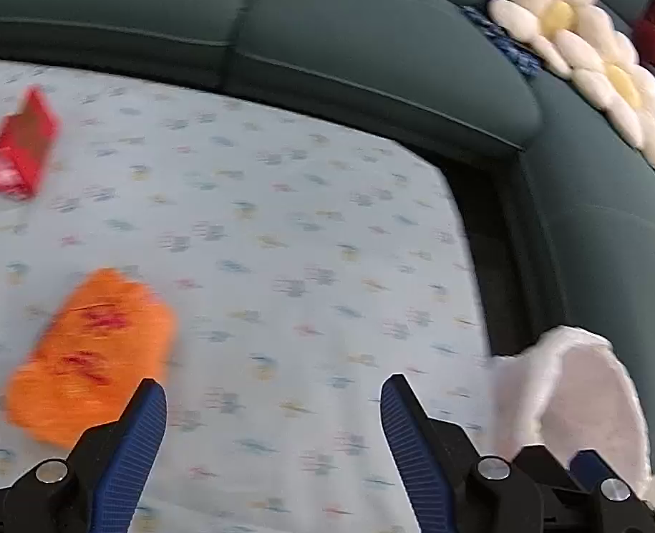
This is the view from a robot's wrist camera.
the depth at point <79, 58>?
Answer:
0.669 meters
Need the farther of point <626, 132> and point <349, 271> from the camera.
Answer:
Point <626, 132>
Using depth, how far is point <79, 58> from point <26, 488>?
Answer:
0.850 meters
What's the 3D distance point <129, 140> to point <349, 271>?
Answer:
0.232 meters
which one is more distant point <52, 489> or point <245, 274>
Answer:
Point <245, 274>
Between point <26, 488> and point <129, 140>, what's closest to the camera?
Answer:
Point <26, 488>
